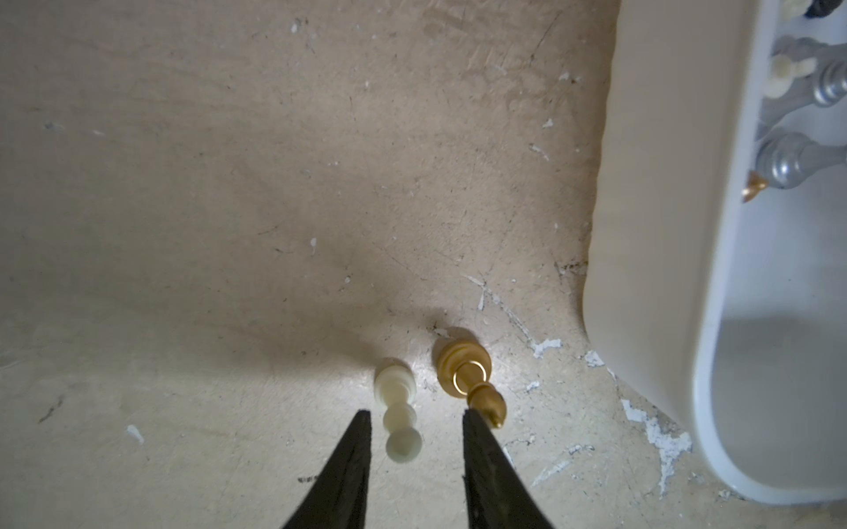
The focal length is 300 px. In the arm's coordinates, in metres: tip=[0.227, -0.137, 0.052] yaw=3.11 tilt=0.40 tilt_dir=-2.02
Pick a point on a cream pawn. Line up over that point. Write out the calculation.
Cream pawn: at (395, 378)
Spot straight below the gripper: (406, 371)
Error right in the image ≈ -0.005 m
Error up in the image ≈ -0.001 m
Image right, in the arm's axes = (cos(yaw), sin(yaw)) = (cos(3.11), sin(3.11)) = (-1.000, 0.032)
Image up, in the arm's axes = (-sin(yaw), cos(yaw)) = (-0.032, -1.000)
Move = error right * image right + error up * image up = -0.005 * (-1.000, 0.032) + (-0.001) * (-0.032, -1.000) = (0.005, 0.001) m
Goal = tip + move = (0.227, -0.137) + (0.005, 0.001) = (0.232, -0.136) m
Distance to move = sqrt(0.005^2 + 0.001^2) = 0.005 m
Lined up before moving (within 0.02 m)? 0.005 < 0.02, so yes
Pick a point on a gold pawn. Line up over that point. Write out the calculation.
Gold pawn: at (461, 366)
Spot straight below the gripper: (406, 371)
Error right in the image ≈ 0.023 m
Error up in the image ≈ 0.004 m
Image right, in the arm's axes = (cos(yaw), sin(yaw)) = (cos(3.11), sin(3.11)) = (-1.000, 0.032)
Image up, in the arm's axes = (-sin(yaw), cos(yaw)) = (-0.032, -1.000)
Move = error right * image right + error up * image up = 0.023 * (-1.000, 0.032) + 0.004 * (-0.032, -1.000) = (-0.023, -0.003) m
Goal = tip + move = (0.227, -0.137) + (-0.023, -0.003) = (0.204, -0.140) m
Distance to move = sqrt((-0.023)^2 + (-0.003)^2) = 0.023 m
Lined up before moving (within 0.02 m)? 0.023 >= 0.02, so no
